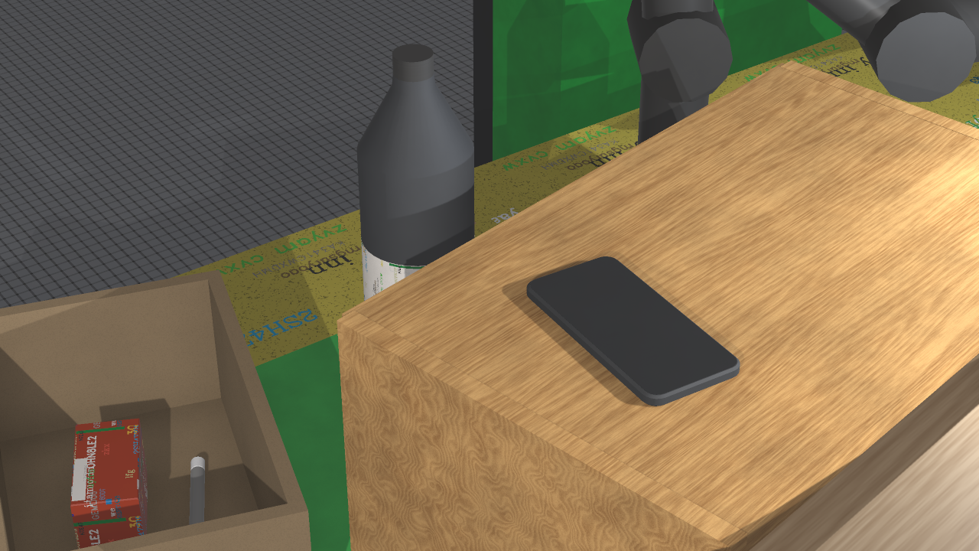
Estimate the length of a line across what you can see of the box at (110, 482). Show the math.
True span: about 5.6 cm
Edge pixels: (72, 487), (147, 479)
Apparent span = sqrt((147 - 72)^2 + (487 - 479)^2) = 75 px
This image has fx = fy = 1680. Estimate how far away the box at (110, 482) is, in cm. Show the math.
Distance = focal length * true span / apparent span = 1680 * 5.6 / 75 = 125.4 cm
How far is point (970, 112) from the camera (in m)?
1.806
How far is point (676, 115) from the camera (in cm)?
151.2
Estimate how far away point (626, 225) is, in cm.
114.4
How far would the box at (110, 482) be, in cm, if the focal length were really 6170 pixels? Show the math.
Distance = focal length * true span / apparent span = 6170 * 5.6 / 75 = 460.7 cm
